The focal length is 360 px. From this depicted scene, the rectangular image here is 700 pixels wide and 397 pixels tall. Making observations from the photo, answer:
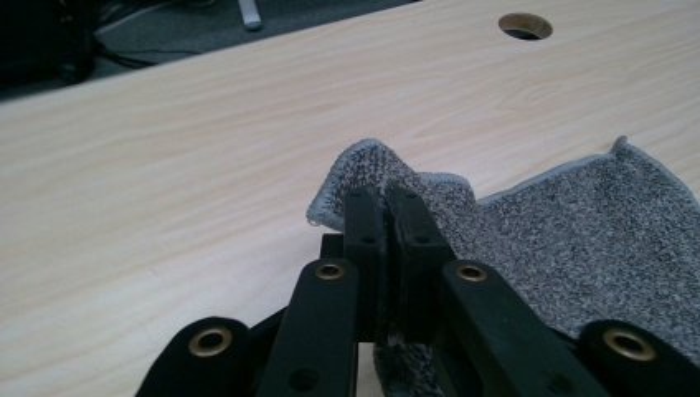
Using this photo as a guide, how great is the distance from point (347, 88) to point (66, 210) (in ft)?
0.71

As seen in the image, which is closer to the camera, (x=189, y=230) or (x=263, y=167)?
(x=189, y=230)

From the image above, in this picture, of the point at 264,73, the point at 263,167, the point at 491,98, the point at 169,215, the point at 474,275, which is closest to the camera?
the point at 474,275

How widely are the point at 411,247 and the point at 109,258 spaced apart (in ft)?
0.67

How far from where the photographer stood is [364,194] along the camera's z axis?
10.4 cm

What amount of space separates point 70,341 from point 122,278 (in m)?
0.04

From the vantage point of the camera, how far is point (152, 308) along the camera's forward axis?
0.627 ft

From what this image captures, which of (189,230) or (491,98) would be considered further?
(491,98)

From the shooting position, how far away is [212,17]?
161.4cm

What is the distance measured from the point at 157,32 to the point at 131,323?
5.694 feet

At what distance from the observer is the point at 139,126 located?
10.75 inches

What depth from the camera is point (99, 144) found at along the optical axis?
26.3 cm

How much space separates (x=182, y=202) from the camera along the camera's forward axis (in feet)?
0.76

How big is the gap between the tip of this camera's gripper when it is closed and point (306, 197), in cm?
12.4

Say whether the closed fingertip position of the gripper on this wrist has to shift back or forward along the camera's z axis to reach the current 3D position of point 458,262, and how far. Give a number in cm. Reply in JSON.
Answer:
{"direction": "back", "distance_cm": 3.8}

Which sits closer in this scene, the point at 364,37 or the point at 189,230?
the point at 189,230

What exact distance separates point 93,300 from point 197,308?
5.9 centimetres

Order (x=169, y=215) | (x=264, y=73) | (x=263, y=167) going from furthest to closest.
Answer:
1. (x=264, y=73)
2. (x=263, y=167)
3. (x=169, y=215)

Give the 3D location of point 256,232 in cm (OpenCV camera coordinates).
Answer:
(-5.7, 2.0, 21.7)

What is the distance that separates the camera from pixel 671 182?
21.8cm

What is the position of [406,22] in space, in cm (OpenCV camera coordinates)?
(5.6, -17.4, 35.2)

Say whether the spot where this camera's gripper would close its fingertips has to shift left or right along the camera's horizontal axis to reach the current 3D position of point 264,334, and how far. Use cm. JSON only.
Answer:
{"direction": "left", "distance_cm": 2.5}

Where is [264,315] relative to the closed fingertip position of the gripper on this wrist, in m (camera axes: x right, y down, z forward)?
(-0.054, 0.054, 0.075)

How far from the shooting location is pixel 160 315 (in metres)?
0.19

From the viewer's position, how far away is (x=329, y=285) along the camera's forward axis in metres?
0.07

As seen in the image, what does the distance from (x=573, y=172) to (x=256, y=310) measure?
0.21 metres

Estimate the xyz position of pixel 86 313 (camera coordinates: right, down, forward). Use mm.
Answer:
(-141, 61, 190)
